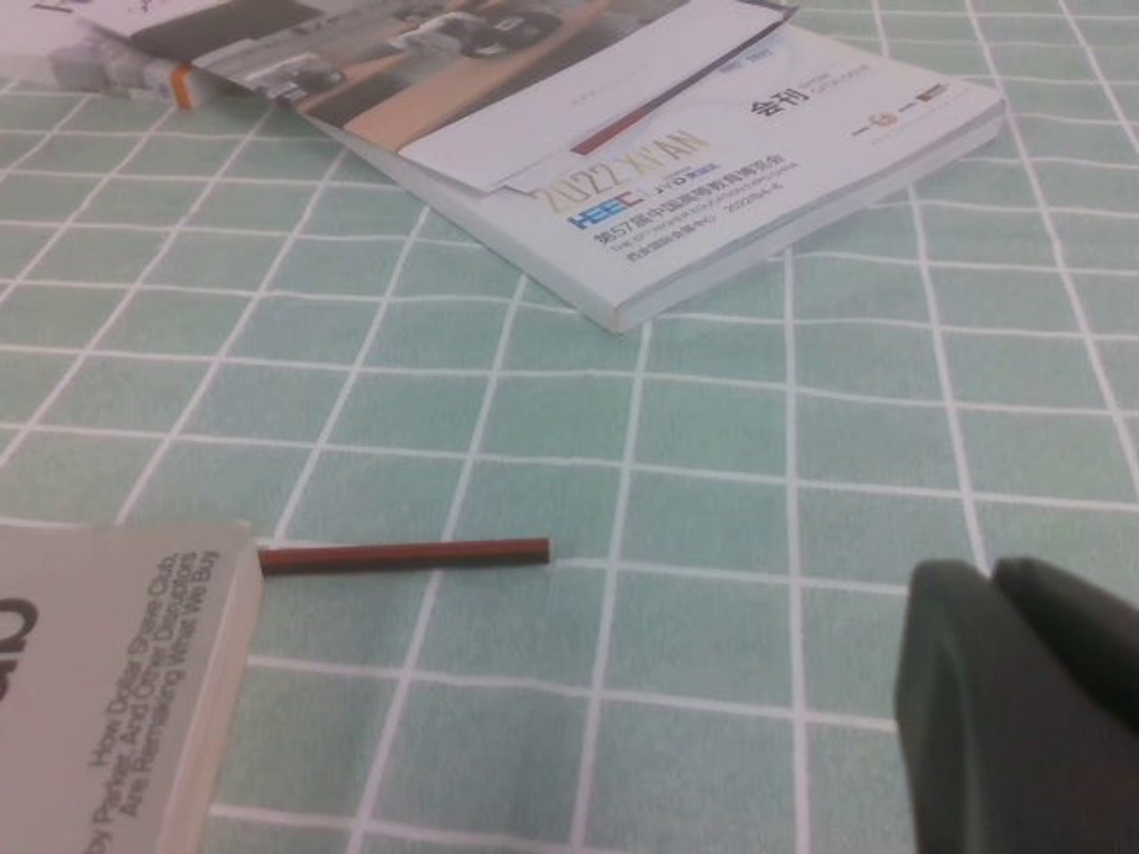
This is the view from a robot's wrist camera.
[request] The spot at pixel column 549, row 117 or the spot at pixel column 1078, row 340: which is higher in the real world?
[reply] The spot at pixel column 549, row 117
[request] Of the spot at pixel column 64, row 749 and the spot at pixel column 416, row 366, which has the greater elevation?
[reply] The spot at pixel column 64, row 749
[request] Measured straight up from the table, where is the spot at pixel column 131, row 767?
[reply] 0.9 in
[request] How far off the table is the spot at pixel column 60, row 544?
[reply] 0.9 in
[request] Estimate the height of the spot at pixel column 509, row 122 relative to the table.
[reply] 0.8 in
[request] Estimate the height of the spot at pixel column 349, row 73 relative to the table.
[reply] 1.0 in
